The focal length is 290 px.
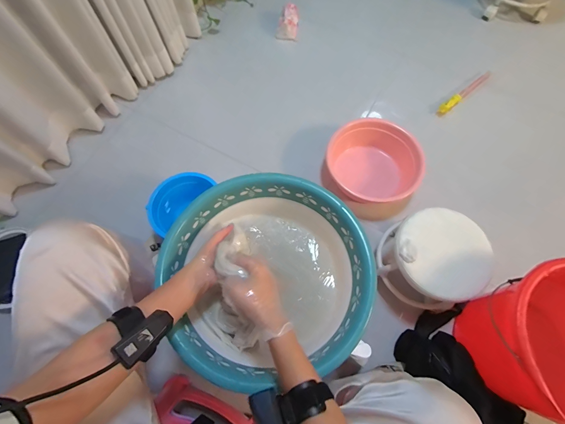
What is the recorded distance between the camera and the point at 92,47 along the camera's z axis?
100.2 centimetres

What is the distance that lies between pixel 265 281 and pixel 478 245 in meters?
0.575

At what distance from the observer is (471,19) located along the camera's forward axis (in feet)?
4.795

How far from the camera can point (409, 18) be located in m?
1.589

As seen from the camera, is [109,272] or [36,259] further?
[109,272]

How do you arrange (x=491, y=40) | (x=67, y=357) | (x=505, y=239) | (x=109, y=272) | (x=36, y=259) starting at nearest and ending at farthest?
(x=67, y=357) < (x=36, y=259) < (x=109, y=272) < (x=505, y=239) < (x=491, y=40)

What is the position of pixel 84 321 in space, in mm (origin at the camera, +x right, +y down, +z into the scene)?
(-297, 165, 437)

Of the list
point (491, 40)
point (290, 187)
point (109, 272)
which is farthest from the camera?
point (491, 40)

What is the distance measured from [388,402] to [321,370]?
0.324 ft

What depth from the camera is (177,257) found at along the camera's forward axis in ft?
1.770

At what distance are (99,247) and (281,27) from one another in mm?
1222

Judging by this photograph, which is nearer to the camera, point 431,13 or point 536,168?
point 536,168

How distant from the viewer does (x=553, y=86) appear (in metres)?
1.332

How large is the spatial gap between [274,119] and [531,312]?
111.5cm

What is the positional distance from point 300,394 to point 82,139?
3.727ft

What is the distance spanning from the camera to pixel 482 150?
59.70 inches

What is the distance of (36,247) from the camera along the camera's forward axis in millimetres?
419

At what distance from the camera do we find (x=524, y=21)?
1355 millimetres

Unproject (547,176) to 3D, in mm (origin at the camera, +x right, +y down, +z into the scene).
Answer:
(1181, -158, 1297)

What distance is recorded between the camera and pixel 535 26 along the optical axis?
1.361 m

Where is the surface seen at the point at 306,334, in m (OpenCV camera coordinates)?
(0.046, 0.234, 0.555)

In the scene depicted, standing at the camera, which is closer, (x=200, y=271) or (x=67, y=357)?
(x=67, y=357)

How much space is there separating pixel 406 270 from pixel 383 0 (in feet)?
5.283
